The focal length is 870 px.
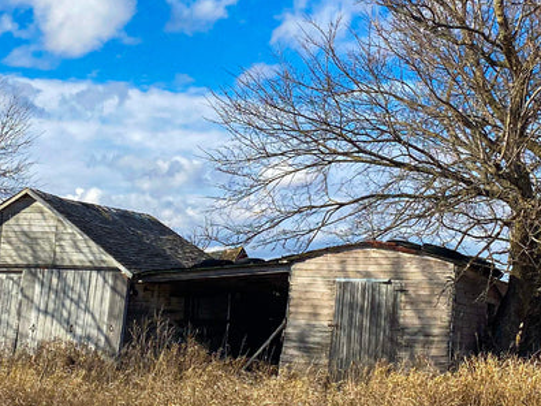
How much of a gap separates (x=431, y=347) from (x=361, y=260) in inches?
82.7

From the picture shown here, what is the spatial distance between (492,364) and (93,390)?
505 centimetres

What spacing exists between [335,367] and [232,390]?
23.2 ft

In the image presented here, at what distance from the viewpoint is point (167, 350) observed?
16435 millimetres

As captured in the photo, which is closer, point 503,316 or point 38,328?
point 503,316

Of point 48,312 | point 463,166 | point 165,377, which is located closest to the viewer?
point 165,377

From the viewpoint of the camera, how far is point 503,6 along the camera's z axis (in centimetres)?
1587

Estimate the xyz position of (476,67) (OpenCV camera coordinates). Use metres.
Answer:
(3.68, -2.44, 15.65)

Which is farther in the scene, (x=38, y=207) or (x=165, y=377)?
(x=38, y=207)

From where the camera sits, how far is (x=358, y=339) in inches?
668

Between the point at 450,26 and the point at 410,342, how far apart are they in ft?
19.4

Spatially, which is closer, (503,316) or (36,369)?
(36,369)

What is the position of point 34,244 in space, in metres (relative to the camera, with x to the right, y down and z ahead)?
(-5.59, 0.96, 20.49)

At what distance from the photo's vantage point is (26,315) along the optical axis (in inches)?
801

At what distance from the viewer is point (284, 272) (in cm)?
1756

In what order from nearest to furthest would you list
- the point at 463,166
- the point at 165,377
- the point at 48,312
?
the point at 165,377 → the point at 463,166 → the point at 48,312

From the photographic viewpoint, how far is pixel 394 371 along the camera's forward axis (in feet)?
47.8

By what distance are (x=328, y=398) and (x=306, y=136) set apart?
705cm

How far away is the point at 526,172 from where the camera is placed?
15174 millimetres

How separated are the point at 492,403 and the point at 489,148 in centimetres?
616

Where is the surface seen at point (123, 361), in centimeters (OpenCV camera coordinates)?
(-288, 309, 1714)

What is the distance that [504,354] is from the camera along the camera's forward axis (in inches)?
606

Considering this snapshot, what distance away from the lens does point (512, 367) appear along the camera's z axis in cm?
1146
